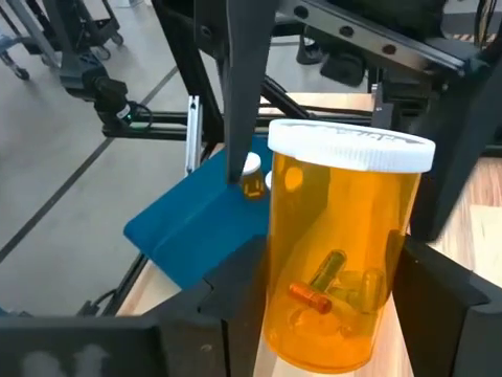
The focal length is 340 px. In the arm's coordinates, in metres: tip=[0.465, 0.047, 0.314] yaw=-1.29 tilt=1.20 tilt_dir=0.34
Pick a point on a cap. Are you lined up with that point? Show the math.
Cap: pixel (331, 145)
Where the gripper would land if lowered vertically: (321, 246)
Offset right in the picture ~ 0.005 m
Offset up in the picture ~ -0.003 m
Picture right, in the arm's axes = (cos(yaw), sin(yaw)) = (cos(-1.29), sin(-1.29)) = (0.277, -0.961)
Picture up, in the arm's axes = (-sin(yaw), cos(yaw)) = (0.961, 0.277)
Move = offset right * picture right + offset up * picture up = 0.005 * (0.277, -0.961) + (-0.003) * (0.961, 0.277) = (-0.001, -0.006) m
Goal = tip + move = (0.465, 0.047) + (-0.001, -0.006) = (0.464, 0.041) m
Length of the move = sqrt((-0.001)**2 + (-0.006)**2) = 0.006 m
Lined up (within 0.02 m)? 0.006 < 0.02, so yes
